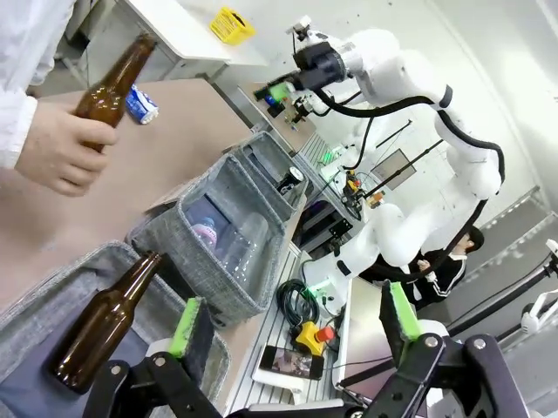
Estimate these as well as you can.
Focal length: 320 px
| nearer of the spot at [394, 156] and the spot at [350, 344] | The spot at [350, 344]. |
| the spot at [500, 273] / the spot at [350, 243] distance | 280 cm. |
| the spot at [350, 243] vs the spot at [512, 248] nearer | The spot at [350, 243]. |
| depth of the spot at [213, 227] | 63 cm. |
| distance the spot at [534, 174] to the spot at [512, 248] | 106 cm. |
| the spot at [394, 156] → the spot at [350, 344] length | 203 cm. |
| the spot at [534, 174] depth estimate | 299 cm. |
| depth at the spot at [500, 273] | 275 cm. |
